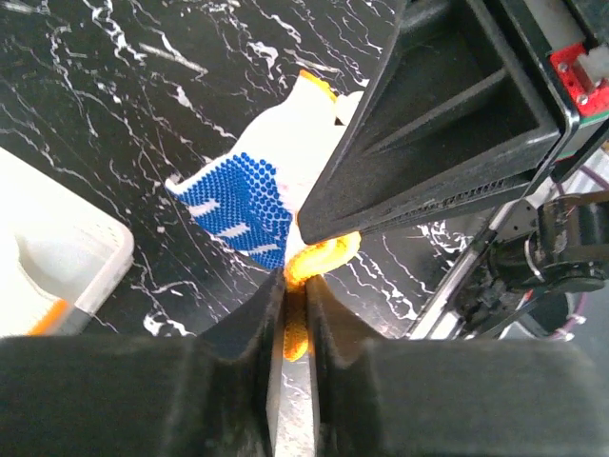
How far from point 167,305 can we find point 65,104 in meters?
0.23

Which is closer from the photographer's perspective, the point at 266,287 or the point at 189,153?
the point at 266,287

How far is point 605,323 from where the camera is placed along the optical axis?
1.544 ft

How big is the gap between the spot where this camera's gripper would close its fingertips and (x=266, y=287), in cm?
2.9

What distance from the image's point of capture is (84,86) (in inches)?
15.35

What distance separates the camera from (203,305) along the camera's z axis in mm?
357

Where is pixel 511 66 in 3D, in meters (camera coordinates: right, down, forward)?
(0.061, -0.047, 0.104)

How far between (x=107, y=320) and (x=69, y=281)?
0.05 meters

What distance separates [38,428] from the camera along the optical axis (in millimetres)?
29

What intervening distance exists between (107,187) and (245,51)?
9.19 inches

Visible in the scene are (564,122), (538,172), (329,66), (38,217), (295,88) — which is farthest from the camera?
(329,66)

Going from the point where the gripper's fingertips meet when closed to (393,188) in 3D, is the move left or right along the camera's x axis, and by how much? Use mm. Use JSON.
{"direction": "right", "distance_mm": 33}

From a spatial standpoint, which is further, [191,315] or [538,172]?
[191,315]

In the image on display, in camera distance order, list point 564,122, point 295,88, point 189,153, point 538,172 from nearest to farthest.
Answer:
point 564,122 < point 538,172 < point 189,153 < point 295,88

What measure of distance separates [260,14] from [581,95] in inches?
18.60

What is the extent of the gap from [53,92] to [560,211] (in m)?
0.52

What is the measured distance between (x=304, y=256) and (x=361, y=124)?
0.05 m

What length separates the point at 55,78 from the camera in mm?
384

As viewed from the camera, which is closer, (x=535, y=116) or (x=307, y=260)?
(x=535, y=116)

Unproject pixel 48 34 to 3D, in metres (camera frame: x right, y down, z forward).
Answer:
(-0.268, -0.212, 0.396)

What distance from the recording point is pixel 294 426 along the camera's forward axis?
0.35 m

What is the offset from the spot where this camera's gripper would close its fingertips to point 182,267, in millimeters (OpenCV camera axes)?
(-111, 16, 213)

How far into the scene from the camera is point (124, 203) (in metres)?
0.37

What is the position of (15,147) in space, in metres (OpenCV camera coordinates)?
(-0.271, -0.082, 0.355)

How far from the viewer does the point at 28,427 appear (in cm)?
3.0

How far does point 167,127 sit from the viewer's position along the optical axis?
0.40 m

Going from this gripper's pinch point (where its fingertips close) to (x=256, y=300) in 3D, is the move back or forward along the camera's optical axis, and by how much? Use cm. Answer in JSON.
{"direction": "back", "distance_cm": 4.1}
